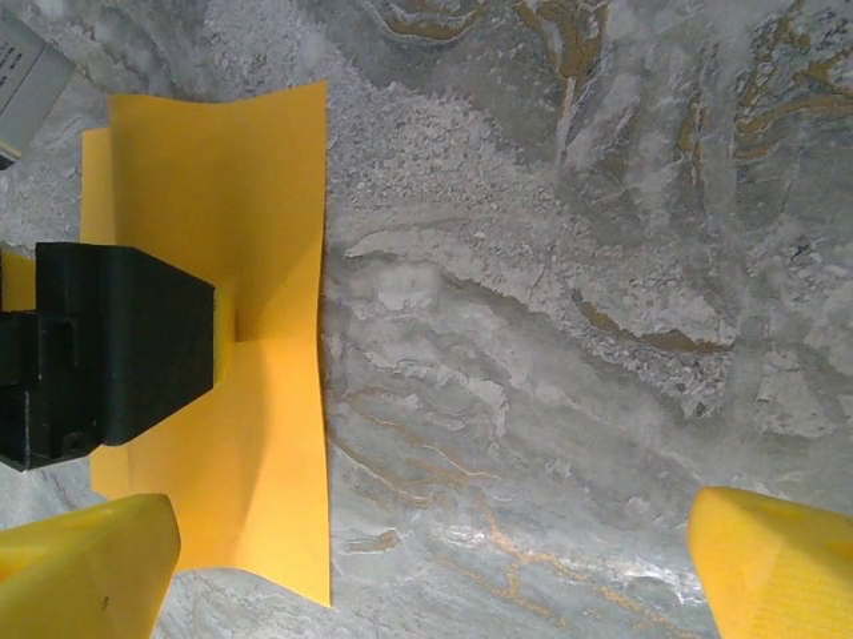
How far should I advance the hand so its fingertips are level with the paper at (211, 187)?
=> 0.152m.
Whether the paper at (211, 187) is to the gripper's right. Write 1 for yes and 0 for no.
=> 0
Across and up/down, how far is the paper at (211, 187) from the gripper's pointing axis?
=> Left 0.092m, then up 0.030m.
